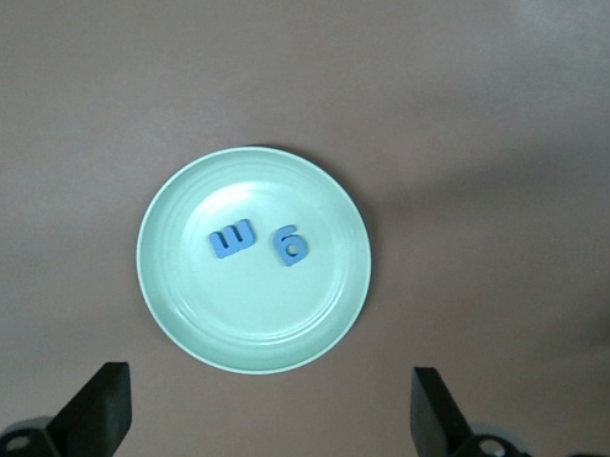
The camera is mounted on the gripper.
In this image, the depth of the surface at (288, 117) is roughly 41 cm.
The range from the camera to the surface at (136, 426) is 47 cm.
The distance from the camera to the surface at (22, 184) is 43 cm.
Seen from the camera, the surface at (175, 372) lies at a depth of 46 cm.
